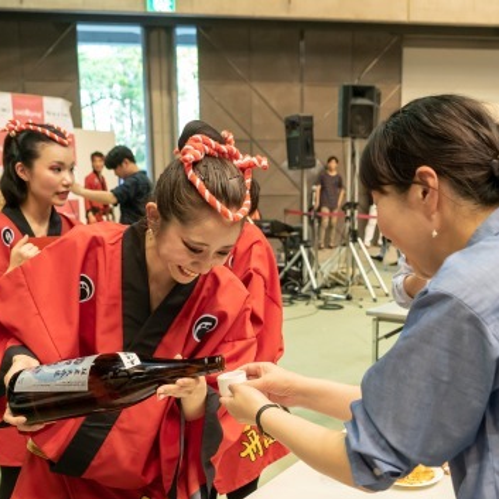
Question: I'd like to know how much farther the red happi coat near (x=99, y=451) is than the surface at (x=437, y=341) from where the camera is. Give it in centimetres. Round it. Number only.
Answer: 53

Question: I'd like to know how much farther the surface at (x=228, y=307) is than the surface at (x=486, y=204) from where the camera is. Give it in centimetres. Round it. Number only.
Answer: 53

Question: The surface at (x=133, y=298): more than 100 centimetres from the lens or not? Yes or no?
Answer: yes

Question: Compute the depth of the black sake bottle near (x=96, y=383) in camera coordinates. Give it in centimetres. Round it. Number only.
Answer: 174

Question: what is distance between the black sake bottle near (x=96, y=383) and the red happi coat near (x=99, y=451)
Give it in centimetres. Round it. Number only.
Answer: 16

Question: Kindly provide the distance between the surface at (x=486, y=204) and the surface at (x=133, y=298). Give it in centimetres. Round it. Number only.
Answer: 78

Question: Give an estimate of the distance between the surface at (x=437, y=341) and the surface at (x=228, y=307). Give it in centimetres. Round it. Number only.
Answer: 74

